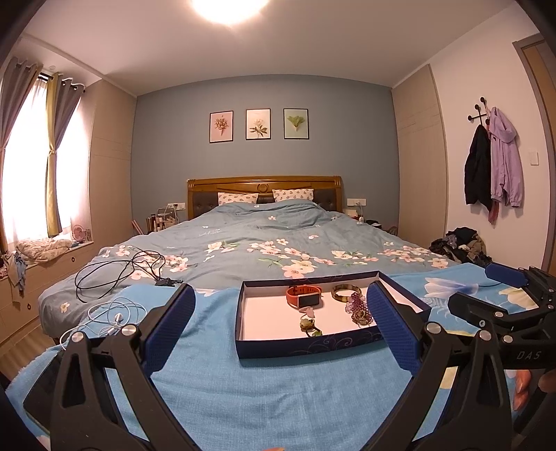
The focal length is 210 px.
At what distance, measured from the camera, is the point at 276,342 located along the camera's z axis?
0.757ft

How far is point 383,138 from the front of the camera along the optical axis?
240.1 centimetres

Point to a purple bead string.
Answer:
(358, 306)

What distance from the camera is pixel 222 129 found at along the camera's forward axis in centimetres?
233.0

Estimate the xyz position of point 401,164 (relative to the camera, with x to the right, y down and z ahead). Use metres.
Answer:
(1.578, -0.776, 2.398)

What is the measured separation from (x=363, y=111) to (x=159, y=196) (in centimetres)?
284.3

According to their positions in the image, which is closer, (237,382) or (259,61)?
(237,382)

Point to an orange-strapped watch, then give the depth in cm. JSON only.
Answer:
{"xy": [304, 295], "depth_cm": 35.6}

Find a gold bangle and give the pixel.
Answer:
[343,291]

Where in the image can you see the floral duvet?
[278,239]

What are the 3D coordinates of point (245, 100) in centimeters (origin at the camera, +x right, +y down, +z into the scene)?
(-42.7, -150.3, 228.4)

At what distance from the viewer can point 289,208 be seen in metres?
2.067

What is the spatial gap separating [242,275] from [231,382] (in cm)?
43.8

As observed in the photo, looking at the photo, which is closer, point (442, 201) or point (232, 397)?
point (232, 397)

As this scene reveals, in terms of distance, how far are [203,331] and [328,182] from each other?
2.310 m

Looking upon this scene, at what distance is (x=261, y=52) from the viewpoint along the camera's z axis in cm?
173.5

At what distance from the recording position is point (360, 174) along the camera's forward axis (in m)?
2.466

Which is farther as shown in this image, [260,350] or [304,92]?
[304,92]

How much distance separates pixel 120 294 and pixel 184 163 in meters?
2.364

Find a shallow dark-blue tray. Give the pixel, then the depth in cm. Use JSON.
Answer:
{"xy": [306, 343], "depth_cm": 23.5}

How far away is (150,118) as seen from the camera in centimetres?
225.2

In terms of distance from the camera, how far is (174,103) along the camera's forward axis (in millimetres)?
2239
